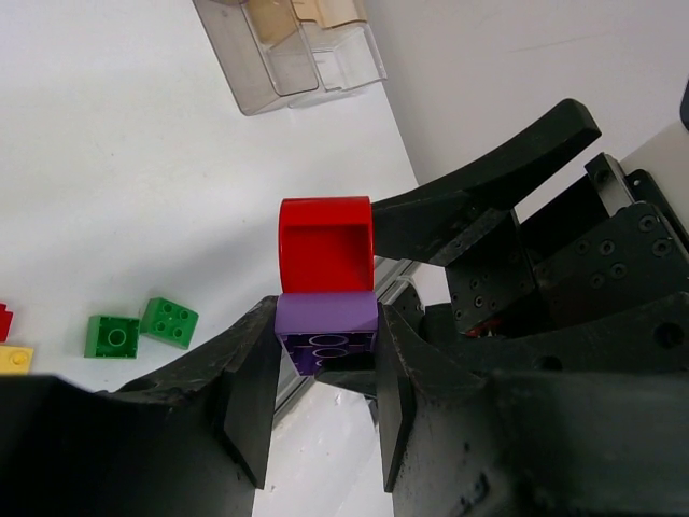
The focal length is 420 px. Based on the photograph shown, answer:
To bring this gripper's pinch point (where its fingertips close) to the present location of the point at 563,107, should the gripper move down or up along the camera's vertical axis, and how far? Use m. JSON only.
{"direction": "up", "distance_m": 0.079}

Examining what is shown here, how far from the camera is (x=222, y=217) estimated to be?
0.433 meters

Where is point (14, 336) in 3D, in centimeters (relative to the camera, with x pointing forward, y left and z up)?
(28.7, 22.6, -5.1)

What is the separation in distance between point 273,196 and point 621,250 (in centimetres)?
39.7

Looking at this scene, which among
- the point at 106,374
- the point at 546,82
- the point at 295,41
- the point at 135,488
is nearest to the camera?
the point at 135,488

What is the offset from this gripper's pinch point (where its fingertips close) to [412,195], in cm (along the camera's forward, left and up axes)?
(3.8, -3.6, 4.6)

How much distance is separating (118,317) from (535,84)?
640 millimetres

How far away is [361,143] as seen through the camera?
649 mm

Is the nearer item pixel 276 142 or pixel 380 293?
pixel 276 142

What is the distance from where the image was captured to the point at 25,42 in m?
0.318

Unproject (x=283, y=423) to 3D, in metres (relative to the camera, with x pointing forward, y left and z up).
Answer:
(0.450, 0.065, -0.172)

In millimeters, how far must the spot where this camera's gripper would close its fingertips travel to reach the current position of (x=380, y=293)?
505

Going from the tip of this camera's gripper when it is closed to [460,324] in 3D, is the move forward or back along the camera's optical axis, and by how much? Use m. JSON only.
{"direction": "forward", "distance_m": 0.063}

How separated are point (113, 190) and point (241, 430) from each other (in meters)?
0.331

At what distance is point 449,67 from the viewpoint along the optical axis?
69.4cm

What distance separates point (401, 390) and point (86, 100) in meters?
0.384

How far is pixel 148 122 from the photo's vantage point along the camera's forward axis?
0.385m

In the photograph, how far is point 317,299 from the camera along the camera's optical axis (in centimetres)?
13.5

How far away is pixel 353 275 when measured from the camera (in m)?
0.145

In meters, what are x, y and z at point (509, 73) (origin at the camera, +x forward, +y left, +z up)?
(0.648, -0.255, 0.291)

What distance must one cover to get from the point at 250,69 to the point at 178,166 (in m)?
0.159

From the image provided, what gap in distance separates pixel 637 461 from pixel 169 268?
394mm

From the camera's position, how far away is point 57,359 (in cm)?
30.4

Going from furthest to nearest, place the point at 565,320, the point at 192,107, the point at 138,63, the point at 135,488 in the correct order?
the point at 192,107
the point at 138,63
the point at 565,320
the point at 135,488

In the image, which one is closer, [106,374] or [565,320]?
[565,320]

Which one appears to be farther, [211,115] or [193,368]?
[211,115]

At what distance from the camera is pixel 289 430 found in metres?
0.455
